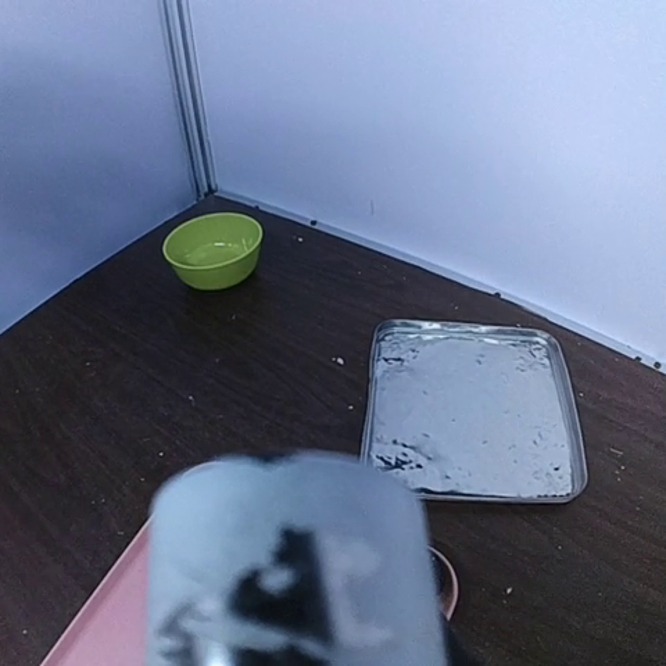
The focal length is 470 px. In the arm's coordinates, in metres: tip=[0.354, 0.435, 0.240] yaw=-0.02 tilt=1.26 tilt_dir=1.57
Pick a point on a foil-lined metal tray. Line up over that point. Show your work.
Foil-lined metal tray: at (472, 408)
Spot straight below the gripper: below the picture
Gap right in the picture ≈ 0.124 m
Gap up in the picture ≈ 0.215 m
Picture right, in the arm's axes = (cos(yaw), sin(yaw)) = (cos(-0.02), sin(-0.02)) = (1.000, -0.020)
Picture up, in the arm's axes = (-sin(yaw), cos(yaw)) = (0.020, 1.000)
Move = gap right · picture right + gap up · picture up = 0.124 · (1.000, -0.020) + 0.215 · (0.020, 1.000) = (0.128, 0.213) m
New position = tip + move = (0.354, 0.435) + (0.128, 0.213) = (0.482, 0.648) m
Length of the move = √(0.128² + 0.213²) = 0.249 m
Already lined up (within 0.02 m)? 0.249 ≥ 0.02, so no
